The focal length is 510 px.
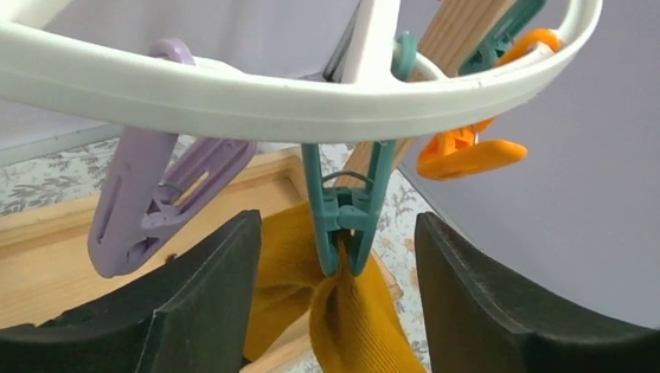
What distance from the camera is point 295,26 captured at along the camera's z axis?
76.5cm

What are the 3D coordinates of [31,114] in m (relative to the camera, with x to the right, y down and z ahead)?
(-0.334, -0.081, 0.572)

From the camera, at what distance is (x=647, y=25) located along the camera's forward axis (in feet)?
1.848

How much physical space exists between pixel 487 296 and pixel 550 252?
0.727 metres

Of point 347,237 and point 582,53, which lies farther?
point 582,53

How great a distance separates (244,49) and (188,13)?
132 millimetres

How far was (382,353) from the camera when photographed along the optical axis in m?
0.162

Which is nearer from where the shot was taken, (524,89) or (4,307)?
(524,89)

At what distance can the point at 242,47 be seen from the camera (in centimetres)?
71.3

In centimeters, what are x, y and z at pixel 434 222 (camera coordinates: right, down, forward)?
(2.7, 0.9, 13.3)

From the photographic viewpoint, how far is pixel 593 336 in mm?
62

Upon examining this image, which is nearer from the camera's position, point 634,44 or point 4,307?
point 4,307

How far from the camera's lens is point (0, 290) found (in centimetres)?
47.3

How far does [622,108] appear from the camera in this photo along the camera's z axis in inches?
24.11

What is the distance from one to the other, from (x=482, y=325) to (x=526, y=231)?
73.3 cm

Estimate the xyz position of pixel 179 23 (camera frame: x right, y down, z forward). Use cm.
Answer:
(-17.9, -19.5, 60.1)

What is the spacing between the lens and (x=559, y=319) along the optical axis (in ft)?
0.240

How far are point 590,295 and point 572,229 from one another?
0.332 ft

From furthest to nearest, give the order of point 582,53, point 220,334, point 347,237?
point 582,53 → point 347,237 → point 220,334

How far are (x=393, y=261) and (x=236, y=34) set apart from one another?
1.221ft

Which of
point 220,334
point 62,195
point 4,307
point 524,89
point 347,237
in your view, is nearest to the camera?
point 220,334

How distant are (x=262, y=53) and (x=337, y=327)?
651 millimetres

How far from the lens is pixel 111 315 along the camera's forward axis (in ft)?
0.252
